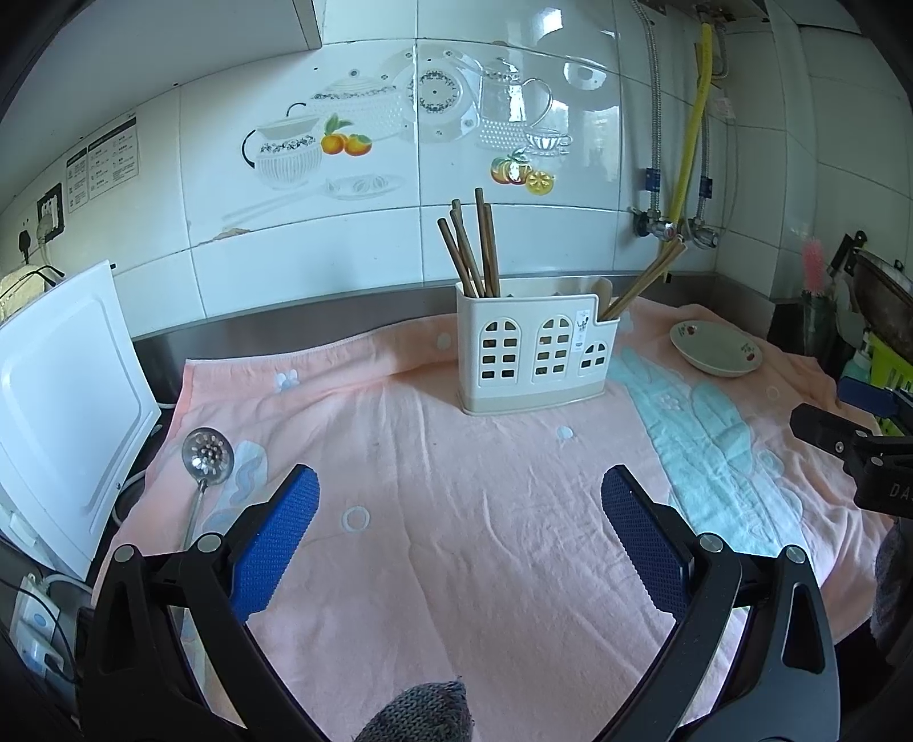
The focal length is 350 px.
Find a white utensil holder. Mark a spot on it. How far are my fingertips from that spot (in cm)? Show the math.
Where the fingertips would meet: pixel (459, 460), depth ≈ 13.1 cm
White utensil holder: pixel (534, 349), depth ≈ 37.7 cm
Ahead = object depth − fingertip depth = 37.7 − 13.1 = 24.6 cm
Right of the fingertips ≈ 8.1 cm
Down from the fingertips ≈ -5.7 cm
Total distance = √(ahead² + right² + down²) = √(24.6² + 8.1² + (-5.7)²) = 26.5 cm
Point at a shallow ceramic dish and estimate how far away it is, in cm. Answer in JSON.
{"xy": [714, 349], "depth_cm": 51.9}
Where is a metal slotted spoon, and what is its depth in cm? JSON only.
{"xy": [207, 454], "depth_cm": 29.7}
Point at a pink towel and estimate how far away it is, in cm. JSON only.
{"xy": [489, 568], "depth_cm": 24.1}
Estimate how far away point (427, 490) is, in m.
0.31
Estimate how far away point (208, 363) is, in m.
0.41
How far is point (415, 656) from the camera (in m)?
0.18
